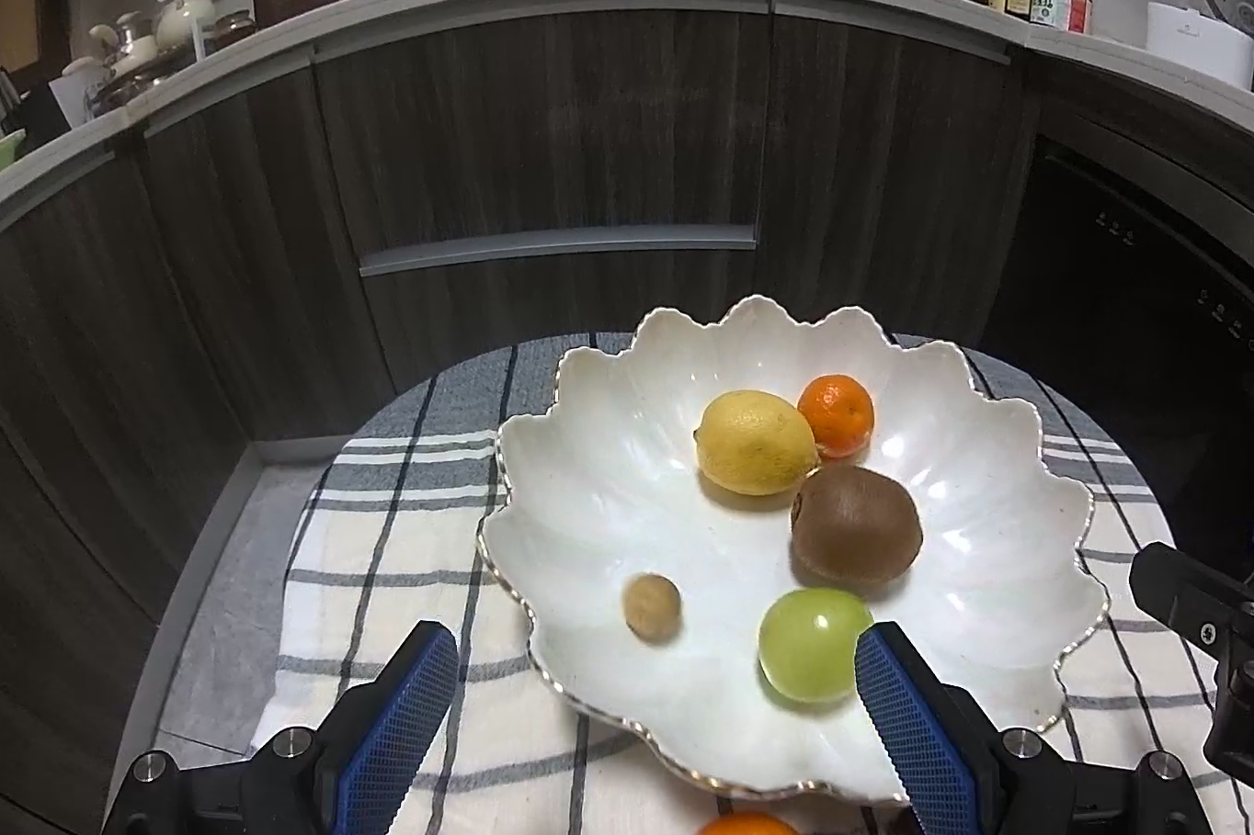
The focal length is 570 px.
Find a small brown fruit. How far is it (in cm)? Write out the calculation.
Position in the image: (650, 599)
Edge pixels: (622, 609), (680, 609)
Apparent span = 680 - 622 = 58 px
True span ≈ 2.5 cm
Depth = focal length · true span / apparent span = 570 · 2.5 / 58 = 24.6 cm
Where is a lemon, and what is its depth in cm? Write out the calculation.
Position in the image: (757, 445)
Edge pixels: (696, 450), (812, 434)
Apparent span = √((812 - 696)² + (450 - 434)²) = 117 px
True span ≈ 6.0 cm
Depth = focal length · true span / apparent span = 570 · 6.0 / 117 = 29.2 cm
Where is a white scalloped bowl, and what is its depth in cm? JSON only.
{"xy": [609, 500], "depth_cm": 29.2}
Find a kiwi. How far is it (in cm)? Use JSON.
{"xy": [854, 524], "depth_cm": 23.5}
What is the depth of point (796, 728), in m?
0.215
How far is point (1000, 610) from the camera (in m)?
0.236
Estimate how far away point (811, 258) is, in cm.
77.1
